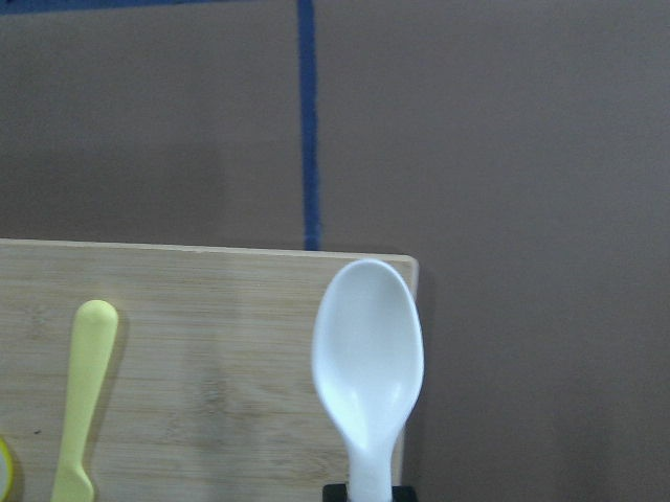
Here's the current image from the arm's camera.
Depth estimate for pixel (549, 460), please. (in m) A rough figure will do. Approximately 0.29 m.
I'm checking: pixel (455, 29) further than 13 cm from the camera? Yes.
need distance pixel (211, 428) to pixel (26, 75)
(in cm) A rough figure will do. Approximately 22 cm.
